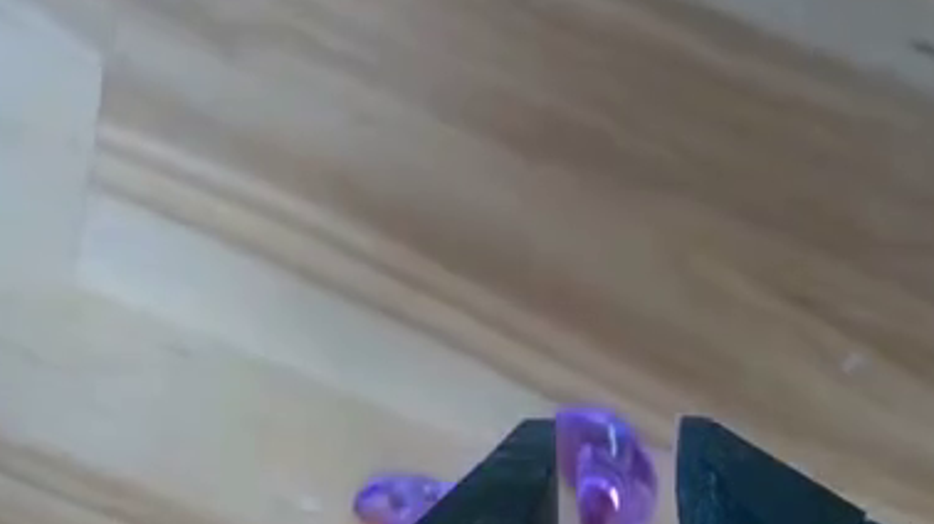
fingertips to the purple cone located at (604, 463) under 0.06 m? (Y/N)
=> Y.
